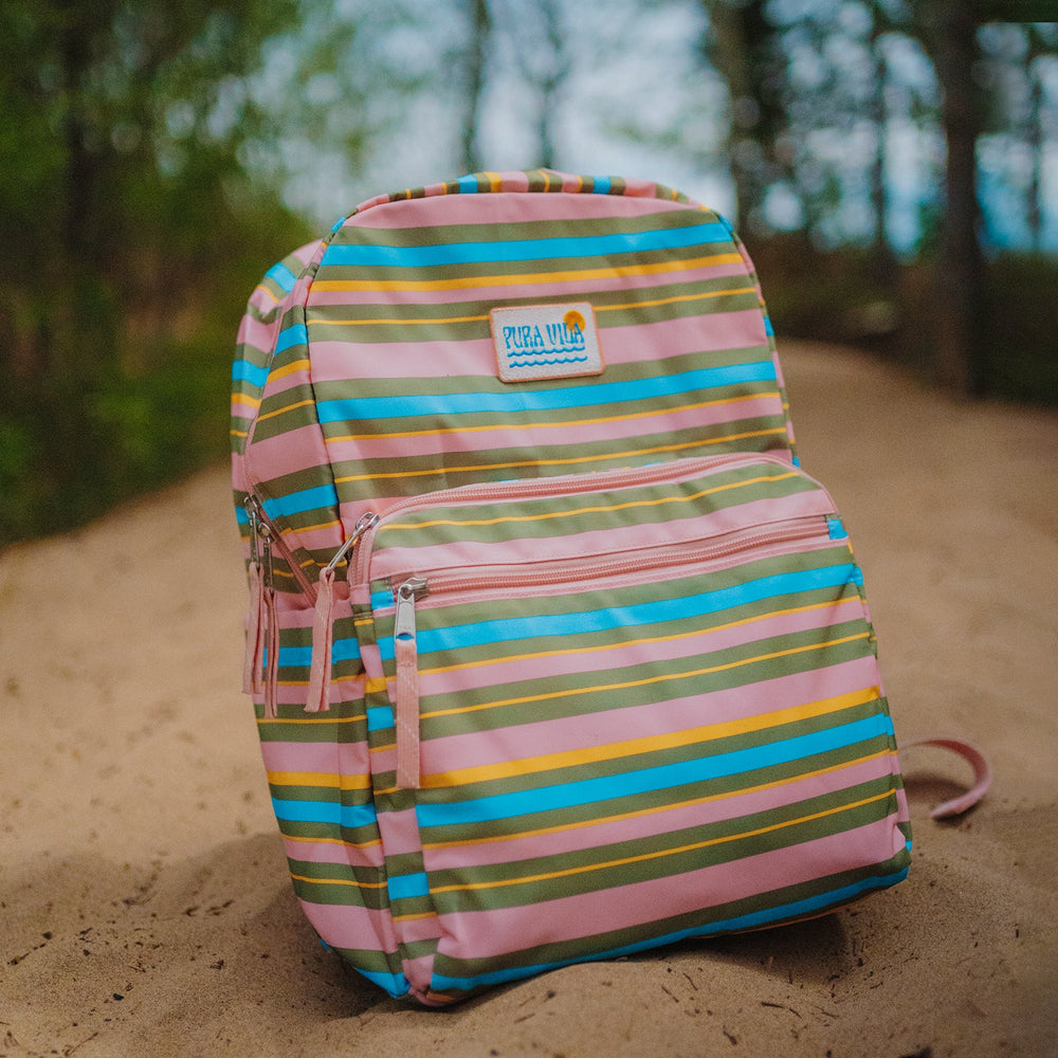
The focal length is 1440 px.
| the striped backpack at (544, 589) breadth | 316 mm. |
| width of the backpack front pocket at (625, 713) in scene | 260 mm. |
